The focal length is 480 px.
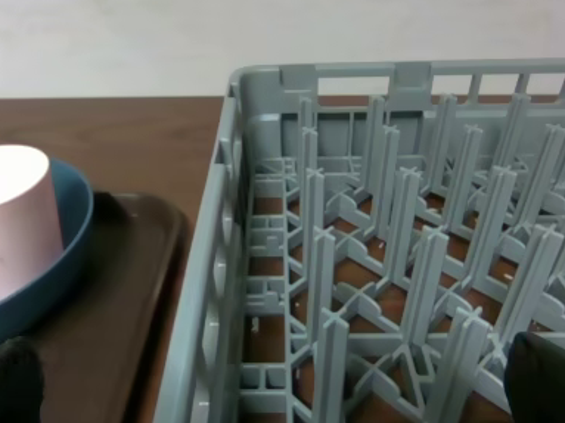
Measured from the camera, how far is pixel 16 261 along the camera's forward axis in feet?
0.917

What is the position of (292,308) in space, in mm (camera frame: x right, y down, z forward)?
(6, 60, 296)

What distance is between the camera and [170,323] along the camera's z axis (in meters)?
0.300

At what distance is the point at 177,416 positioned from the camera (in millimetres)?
143

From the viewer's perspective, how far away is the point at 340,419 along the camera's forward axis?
22.1 cm

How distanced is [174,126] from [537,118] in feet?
1.165

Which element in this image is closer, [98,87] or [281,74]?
[281,74]

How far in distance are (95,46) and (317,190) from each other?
383 millimetres

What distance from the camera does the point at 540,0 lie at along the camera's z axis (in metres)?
0.517

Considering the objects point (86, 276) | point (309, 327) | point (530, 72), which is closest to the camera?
point (309, 327)

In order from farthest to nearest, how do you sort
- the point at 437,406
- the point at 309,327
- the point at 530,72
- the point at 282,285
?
the point at 530,72 → the point at 282,285 → the point at 309,327 → the point at 437,406

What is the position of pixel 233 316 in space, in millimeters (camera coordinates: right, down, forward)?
(-26, 55, 254)

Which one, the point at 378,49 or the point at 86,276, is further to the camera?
the point at 378,49

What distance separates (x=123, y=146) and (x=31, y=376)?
42.9 cm

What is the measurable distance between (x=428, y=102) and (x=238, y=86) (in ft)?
0.532

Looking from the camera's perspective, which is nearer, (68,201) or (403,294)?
(403,294)

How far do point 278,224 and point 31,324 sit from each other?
0.176 meters

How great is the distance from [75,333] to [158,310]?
5.2 cm

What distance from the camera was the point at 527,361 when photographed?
0.298 ft

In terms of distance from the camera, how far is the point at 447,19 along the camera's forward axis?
53.1cm

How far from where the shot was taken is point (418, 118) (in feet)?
1.359

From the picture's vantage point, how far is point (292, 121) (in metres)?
0.417

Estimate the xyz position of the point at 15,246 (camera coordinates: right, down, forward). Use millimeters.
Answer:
(-157, 21, 273)
